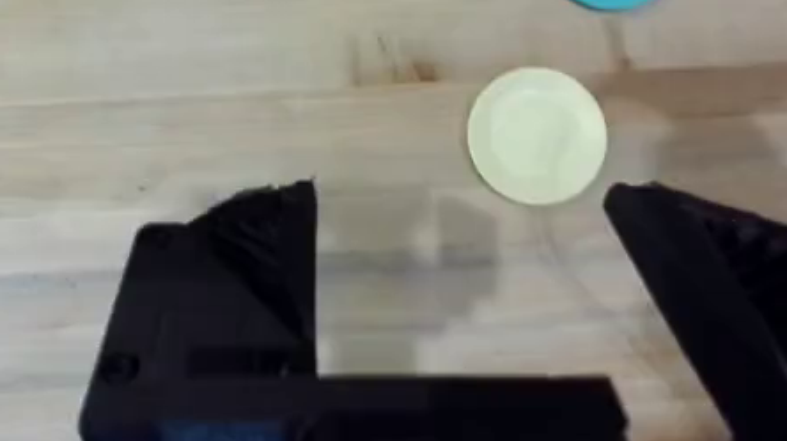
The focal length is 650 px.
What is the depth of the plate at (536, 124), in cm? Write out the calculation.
Real size: about 11.5 cm
Opposite edges: (468, 136), (607, 136)
Size in the image = 607 - 468 = 139 px
Distance = focal length * real size / size in the image = 650 * 11.5 / 139 = 53.8 cm
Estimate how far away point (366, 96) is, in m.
0.54
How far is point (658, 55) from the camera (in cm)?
54.9
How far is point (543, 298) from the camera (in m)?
0.52
